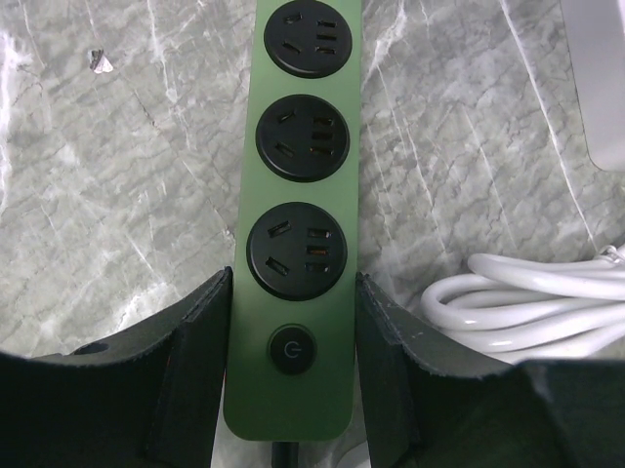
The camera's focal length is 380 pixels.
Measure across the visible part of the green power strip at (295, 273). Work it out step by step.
True size ≈ 16.1 cm
Edge pixels: (286, 440), (309, 22)
Size in pixels = √((309 − 286)² + (440 − 22)²) = 419 px
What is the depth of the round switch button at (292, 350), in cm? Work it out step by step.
True size ≈ 1.6 cm
Edge pixels: (292, 326), (292, 373)
Size in pixels = 373 − 326 = 47 px
Distance from the camera = focal length × true size ÷ size in pixels = 380 × 1.6 ÷ 47 = 12.9 cm
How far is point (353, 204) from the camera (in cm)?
14.6
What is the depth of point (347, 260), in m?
0.141
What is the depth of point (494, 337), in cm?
12.9
